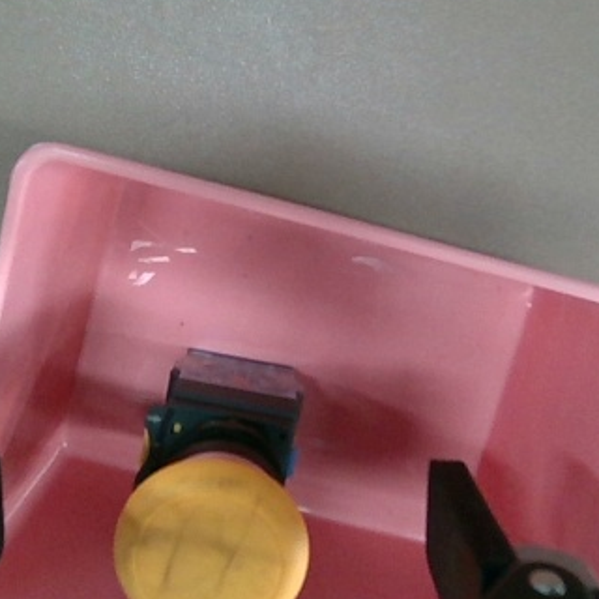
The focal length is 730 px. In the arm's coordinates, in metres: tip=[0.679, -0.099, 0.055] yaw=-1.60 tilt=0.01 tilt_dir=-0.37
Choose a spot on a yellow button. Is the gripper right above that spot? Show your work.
Yellow button: at (212, 540)
Where the gripper would land: (221, 478)
Offset right in the image ≈ -0.001 m
Offset up in the image ≈ 0.000 m
Image right, in the arm's axes = (cos(yaw), sin(yaw)) = (cos(-1.60), sin(-1.60)) = (-0.029, -1.000)
Image up, in the arm's axes = (-sin(yaw), cos(yaw)) = (1.000, -0.029)
Move = offset right × image right + offset up × image up = -0.001 × (-0.029, -1.000) + 0.000 × (1.000, -0.029) = (0.000, 0.001) m
Goal = tip + move = (0.679, -0.099) + (0.000, 0.001) = (0.679, -0.098) m
Distance to move = √(0.000² + 0.001²) = 0.001 m
Lined up (within 0.02 m)? 0.001 < 0.02, so yes
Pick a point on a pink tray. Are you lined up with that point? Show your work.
Pink tray: at (433, 350)
Where the gripper would land: (221, 478)
Offset right in the image ≈ 0.061 m
Offset up in the image ≈ 0.012 m
Image right, in the arm's axes = (cos(yaw), sin(yaw)) = (cos(-1.60), sin(-1.60)) = (-0.029, -1.000)
Image up, in the arm's axes = (-sin(yaw), cos(yaw)) = (1.000, -0.029)
Move = offset right × image right + offset up × image up = 0.061 × (-0.029, -1.000) + 0.012 × (1.000, -0.029) = (0.010, -0.061) m
Goal = tip + move = (0.679, -0.099) + (0.010, -0.061) = (0.689, -0.160) m
Distance to move = √(0.010² + (-0.061)²) = 0.062 m
Lined up (within 0.02 m)? 0.062 ≥ 0.02, so no
